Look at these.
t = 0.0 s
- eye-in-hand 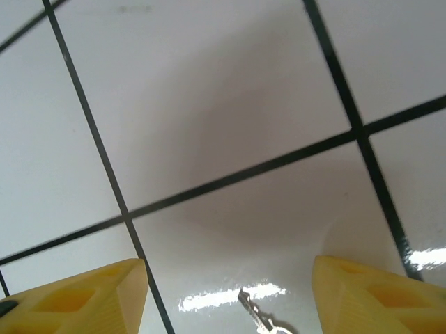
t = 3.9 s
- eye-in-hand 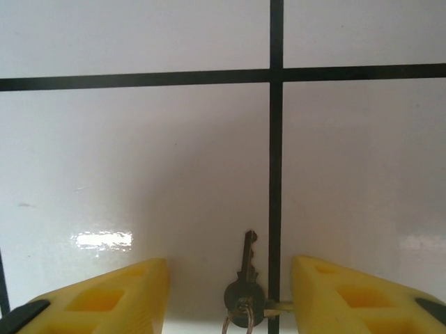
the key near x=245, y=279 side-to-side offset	Right 0.006 m.
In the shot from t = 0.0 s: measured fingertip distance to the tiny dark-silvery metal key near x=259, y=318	0.032 m.
